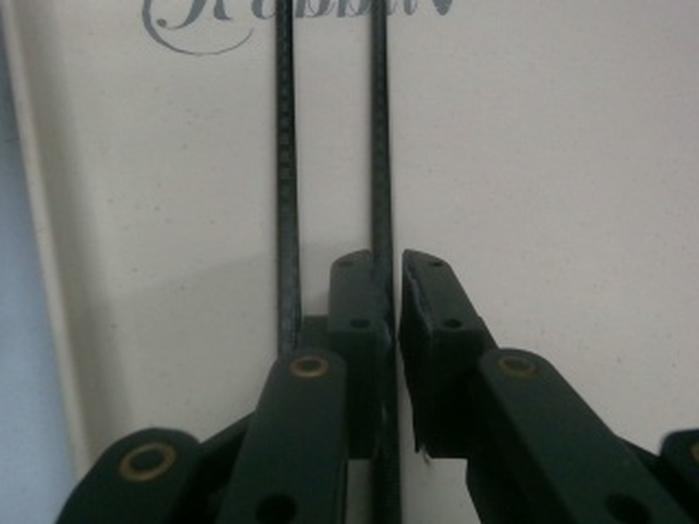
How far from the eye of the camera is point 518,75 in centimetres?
15.5

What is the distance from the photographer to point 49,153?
0.324 feet

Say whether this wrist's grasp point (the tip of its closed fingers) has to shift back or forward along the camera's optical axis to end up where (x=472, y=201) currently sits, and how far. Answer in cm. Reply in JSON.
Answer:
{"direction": "forward", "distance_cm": 2.1}

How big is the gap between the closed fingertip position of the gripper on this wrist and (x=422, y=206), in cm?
2.9

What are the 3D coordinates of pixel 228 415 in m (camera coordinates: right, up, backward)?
(-0.025, -0.032, -0.097)

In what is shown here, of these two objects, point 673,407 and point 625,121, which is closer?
point 673,407

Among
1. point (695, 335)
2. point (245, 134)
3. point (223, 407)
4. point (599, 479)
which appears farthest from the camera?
point (695, 335)

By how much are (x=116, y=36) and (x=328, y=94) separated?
2.22 inches

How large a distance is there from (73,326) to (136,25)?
8.0cm

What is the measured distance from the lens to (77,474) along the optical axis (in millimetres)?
89

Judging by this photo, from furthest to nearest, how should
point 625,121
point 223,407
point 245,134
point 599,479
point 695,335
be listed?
point 625,121 → point 695,335 → point 245,134 → point 223,407 → point 599,479

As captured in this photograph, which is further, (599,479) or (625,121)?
(625,121)

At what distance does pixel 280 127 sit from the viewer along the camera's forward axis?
12.3 cm

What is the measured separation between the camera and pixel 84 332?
9.4 cm

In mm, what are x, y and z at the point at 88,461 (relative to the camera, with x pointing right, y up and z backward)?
(-50, -38, -89)

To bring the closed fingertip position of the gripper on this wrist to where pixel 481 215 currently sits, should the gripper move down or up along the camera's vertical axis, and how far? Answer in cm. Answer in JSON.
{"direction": "up", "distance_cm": 2.0}

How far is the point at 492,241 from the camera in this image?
13.1cm

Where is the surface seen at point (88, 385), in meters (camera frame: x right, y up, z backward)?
(-0.052, -0.025, -0.093)

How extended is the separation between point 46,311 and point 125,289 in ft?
0.052

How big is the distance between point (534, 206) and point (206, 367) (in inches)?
3.97

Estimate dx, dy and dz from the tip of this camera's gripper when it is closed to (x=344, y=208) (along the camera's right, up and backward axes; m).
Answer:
(-0.010, 0.020, -0.008)

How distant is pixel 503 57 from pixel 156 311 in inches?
5.24

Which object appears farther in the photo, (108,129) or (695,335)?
(695,335)

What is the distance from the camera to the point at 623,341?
13.3 cm

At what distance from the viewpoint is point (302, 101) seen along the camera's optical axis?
0.128 metres

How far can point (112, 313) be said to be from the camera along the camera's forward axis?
9.7 cm

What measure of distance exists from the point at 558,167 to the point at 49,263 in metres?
0.139
